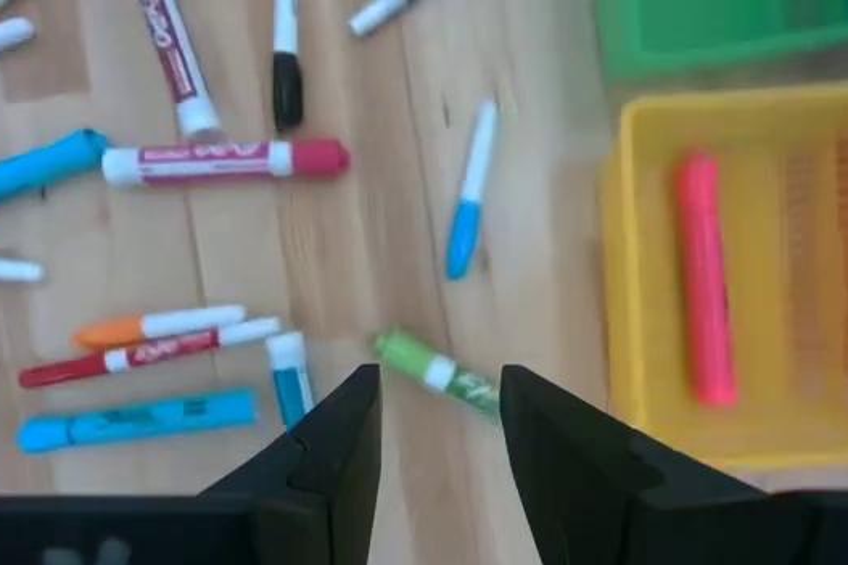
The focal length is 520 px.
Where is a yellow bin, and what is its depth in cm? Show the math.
Pixel: (835, 435)
Edges: (753, 90), (753, 470)
Apparent size = 470 - 90 = 380 px
True size: about 15.2 cm
Depth = focal length * true size / apparent size = 520 * 15.2 / 380 = 20.8 cm
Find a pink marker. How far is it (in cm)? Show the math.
Pixel: (703, 274)
Edges: (693, 150), (715, 408)
Apparent size = sqrt((715 - 693)^2 + (408 - 150)^2) = 259 px
True size: about 12.3 cm
Depth = focal length * true size / apparent size = 520 * 12.3 / 259 = 24.7 cm
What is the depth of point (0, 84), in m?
0.272
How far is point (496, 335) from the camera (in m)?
0.268
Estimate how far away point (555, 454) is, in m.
0.077
